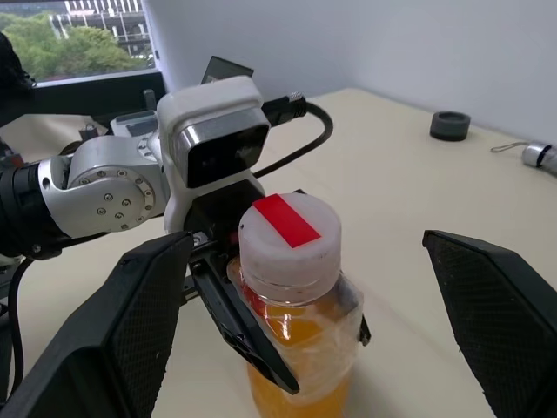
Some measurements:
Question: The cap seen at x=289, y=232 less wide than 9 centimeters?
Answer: Yes.

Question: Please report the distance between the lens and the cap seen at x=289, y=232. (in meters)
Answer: Approx. 0.13 meters.

